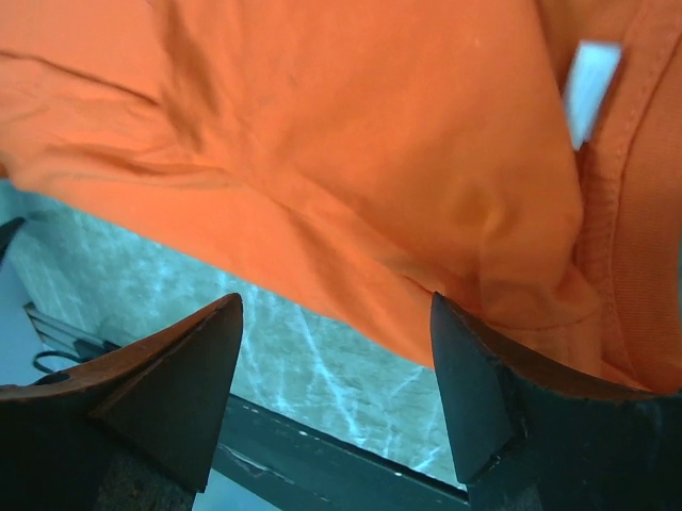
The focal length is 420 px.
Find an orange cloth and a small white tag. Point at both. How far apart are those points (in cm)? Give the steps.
Orange cloth: at (363, 157), depth ≈ 16.7 cm
Small white tag: at (595, 63), depth ≈ 10.9 cm
Offset in the image plane ≈ 6.0 cm
Depth offset = 16.7 - 10.9 = 5.8 cm
Distance = √(offset in the image plane² + depth offset²) = √(6.0² + 5.8²) = 8.3 cm
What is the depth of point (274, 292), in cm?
23.4
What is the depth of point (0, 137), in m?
0.369
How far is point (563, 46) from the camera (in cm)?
11.4
